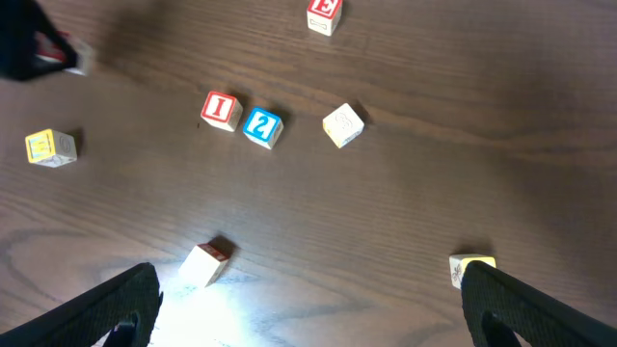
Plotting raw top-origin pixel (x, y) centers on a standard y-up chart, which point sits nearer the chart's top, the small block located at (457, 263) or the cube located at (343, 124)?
The small block.
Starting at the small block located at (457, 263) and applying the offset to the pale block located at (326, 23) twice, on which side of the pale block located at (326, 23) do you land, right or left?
Left.
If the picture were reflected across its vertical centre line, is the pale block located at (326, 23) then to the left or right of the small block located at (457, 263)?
Right.
